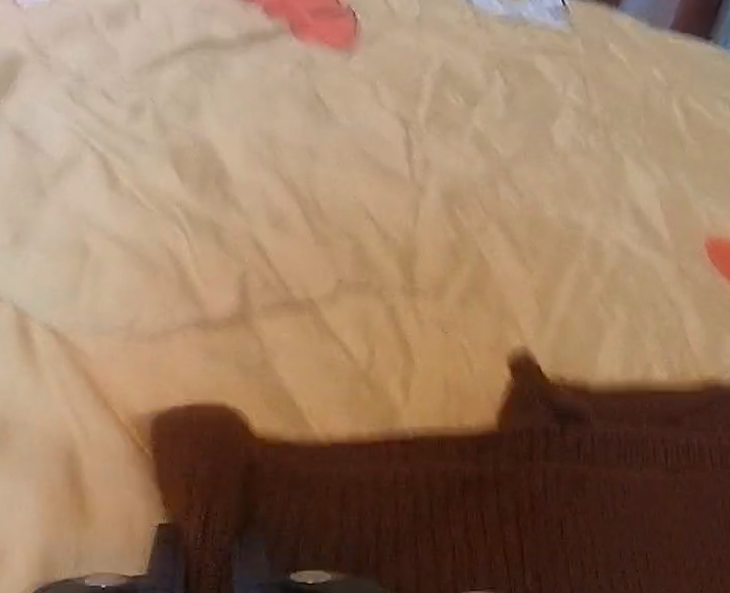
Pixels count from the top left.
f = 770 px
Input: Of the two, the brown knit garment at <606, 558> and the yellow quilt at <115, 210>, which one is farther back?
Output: yellow quilt
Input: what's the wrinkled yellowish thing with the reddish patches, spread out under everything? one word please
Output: bedding
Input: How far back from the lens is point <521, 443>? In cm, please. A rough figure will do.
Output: 19
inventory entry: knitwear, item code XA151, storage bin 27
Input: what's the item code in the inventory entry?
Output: the item code is XA151.
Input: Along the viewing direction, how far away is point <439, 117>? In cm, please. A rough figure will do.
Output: 35
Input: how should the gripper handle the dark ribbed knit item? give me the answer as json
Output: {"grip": "gentle pinch on a folded edge", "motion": "lift slowly", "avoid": "snagging or stretching the knit"}
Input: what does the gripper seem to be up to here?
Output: it seems to be handling a knit garment laid out on a bed, maybe to fold or pick it up.
